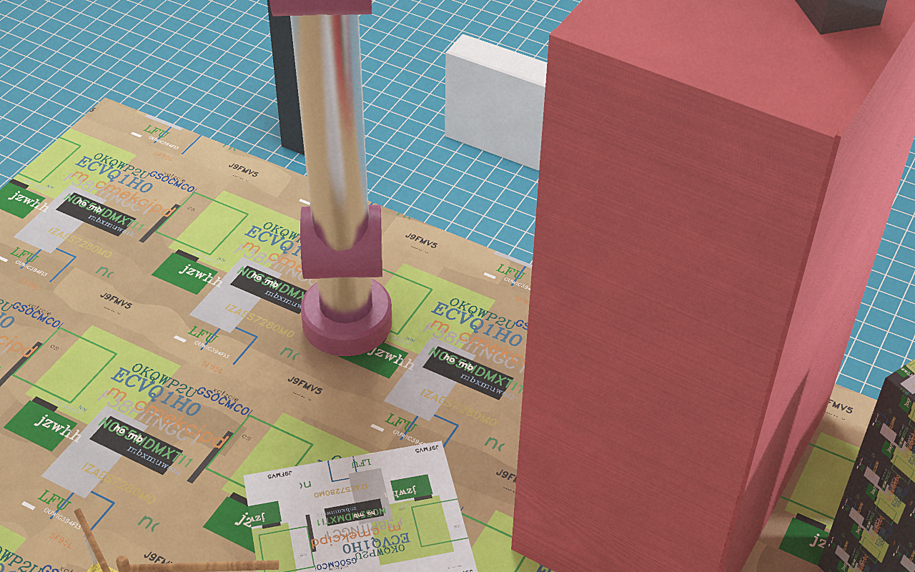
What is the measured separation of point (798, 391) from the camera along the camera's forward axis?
1.240 m

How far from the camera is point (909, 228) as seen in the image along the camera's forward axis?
309.3cm

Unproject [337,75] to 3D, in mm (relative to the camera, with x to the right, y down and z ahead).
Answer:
(-107, -188, 1273)

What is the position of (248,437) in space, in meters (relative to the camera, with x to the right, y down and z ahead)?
(-0.221, 0.160, 1.511)

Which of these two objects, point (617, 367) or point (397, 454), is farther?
point (397, 454)

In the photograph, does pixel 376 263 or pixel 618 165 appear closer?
pixel 618 165

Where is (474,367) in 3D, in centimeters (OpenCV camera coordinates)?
(1.9, 9.1, 158.1)

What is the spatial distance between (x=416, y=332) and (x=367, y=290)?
3.55 inches

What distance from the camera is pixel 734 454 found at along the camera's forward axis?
3.750 feet

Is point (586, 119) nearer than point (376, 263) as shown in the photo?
Yes

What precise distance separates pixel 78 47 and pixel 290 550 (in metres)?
2.368

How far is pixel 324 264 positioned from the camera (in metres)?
1.496

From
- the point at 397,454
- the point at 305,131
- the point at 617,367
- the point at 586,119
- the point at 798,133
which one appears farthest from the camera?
the point at 397,454

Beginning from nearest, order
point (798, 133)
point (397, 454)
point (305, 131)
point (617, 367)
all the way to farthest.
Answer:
point (798, 133), point (617, 367), point (305, 131), point (397, 454)

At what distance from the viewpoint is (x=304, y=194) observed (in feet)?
5.810

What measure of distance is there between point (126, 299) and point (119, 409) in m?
0.162

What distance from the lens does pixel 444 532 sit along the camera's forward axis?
143.2 centimetres

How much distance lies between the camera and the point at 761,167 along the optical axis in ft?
3.085

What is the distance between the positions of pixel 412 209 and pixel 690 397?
6.636 feet

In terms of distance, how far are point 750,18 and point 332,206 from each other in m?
0.565

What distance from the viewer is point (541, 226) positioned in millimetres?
1091

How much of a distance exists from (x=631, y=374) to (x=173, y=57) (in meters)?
2.545

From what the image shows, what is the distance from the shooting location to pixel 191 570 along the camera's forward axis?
0.987m
